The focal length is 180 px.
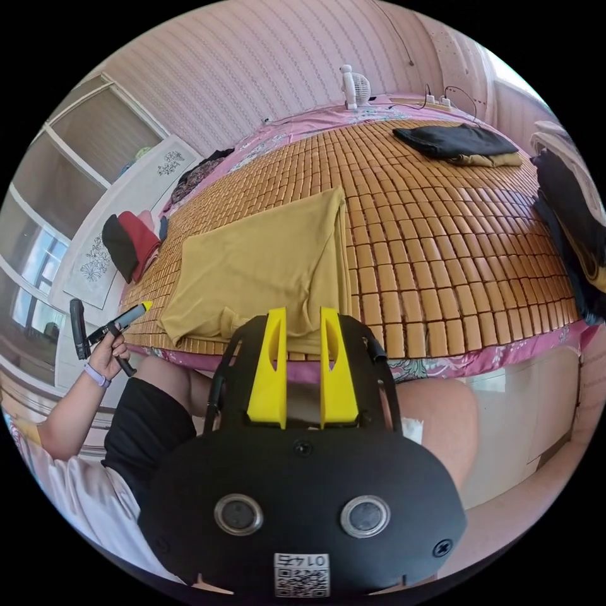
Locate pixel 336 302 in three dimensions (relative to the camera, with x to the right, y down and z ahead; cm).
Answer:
(4.2, -0.8, 22.9)

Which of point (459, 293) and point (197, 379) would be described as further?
point (197, 379)

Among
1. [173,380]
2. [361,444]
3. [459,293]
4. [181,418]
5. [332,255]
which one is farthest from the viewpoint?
[173,380]

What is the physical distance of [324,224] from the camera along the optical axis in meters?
0.284

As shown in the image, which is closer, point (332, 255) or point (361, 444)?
point (361, 444)

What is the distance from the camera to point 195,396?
45.3 centimetres

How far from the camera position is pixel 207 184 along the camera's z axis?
0.830 m

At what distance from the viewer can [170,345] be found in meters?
0.368

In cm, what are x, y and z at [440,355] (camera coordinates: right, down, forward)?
(16.1, 5.6, 16.8)

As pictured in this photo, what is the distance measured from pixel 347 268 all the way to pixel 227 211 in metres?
0.486

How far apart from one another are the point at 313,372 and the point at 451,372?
0.196 metres

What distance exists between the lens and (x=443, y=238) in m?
0.208

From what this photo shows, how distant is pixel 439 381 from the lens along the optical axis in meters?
0.188

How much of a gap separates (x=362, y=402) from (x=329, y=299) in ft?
0.576

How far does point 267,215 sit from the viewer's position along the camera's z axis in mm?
358

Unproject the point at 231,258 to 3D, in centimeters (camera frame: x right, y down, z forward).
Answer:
(-16.6, -11.2, 37.1)

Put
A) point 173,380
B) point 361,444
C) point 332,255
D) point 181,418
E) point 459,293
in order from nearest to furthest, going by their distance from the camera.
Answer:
point 361,444 → point 459,293 → point 332,255 → point 181,418 → point 173,380

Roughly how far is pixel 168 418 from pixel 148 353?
29.4 cm

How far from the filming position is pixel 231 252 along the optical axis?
0.379 metres

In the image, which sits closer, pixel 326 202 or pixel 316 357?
pixel 316 357

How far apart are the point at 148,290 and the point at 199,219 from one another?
0.366 metres

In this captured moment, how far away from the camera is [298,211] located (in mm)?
326

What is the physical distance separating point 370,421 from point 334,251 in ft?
0.798
